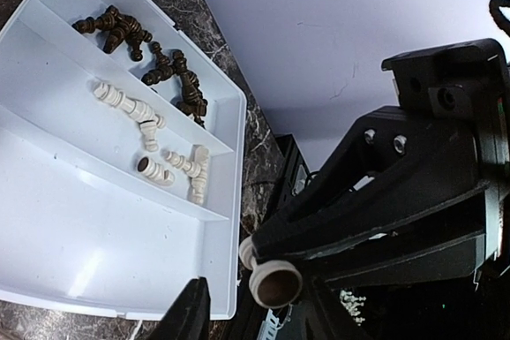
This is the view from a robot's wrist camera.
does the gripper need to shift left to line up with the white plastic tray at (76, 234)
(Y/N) Y
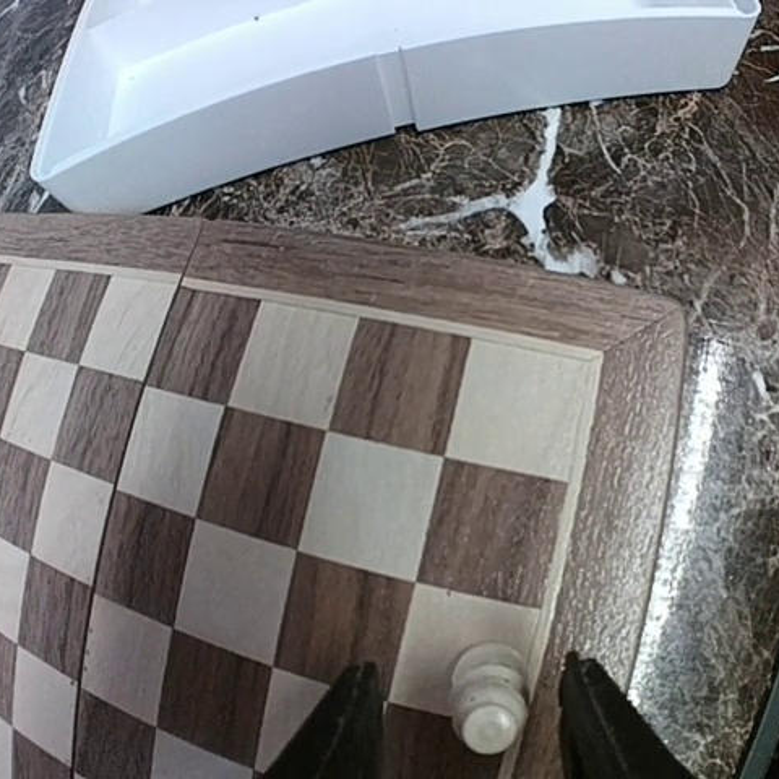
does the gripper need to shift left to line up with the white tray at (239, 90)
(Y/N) Y
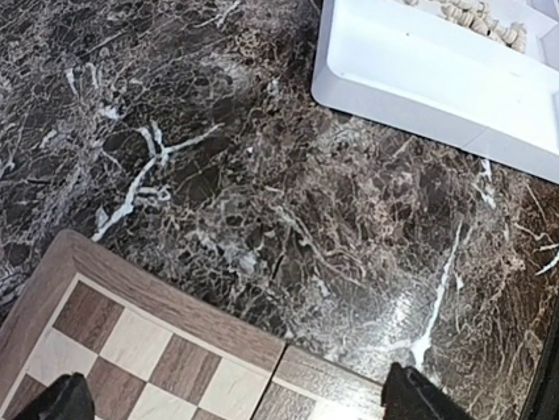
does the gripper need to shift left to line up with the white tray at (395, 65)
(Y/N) N
